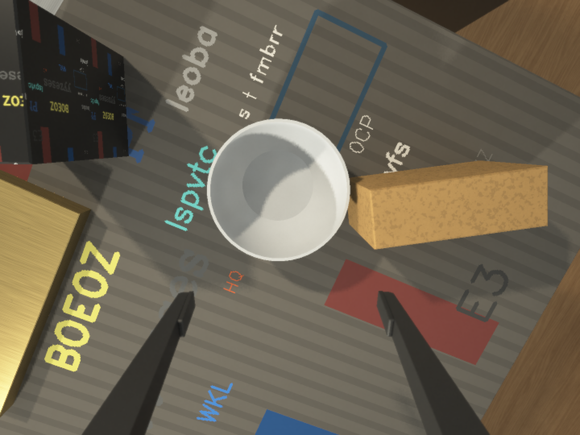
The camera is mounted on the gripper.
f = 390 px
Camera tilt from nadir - 11°
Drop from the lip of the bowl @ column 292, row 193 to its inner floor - 3.5 cm
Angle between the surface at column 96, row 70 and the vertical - 0°
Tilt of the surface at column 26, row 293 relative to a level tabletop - 0°
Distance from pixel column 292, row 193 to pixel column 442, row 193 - 9.7 cm
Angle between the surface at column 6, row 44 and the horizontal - 0°
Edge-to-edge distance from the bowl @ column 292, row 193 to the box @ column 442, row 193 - 0.5 cm
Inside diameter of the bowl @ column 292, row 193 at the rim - 7.9 cm
